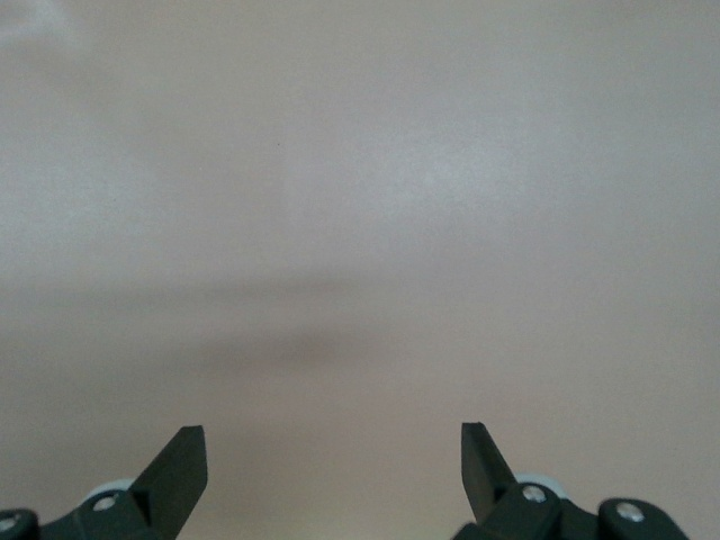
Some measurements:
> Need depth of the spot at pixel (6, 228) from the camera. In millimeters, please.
624 mm
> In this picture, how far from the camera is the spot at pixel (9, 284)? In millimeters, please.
634 mm
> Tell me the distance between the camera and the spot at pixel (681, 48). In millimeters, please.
575 mm
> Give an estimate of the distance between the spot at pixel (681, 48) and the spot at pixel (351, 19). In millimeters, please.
441 mm
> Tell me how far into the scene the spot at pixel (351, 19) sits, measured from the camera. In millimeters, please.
582 mm
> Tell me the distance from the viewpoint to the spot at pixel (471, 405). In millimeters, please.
645 mm
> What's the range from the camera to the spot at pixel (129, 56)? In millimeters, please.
590 mm
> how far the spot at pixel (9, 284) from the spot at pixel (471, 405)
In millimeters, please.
705 mm
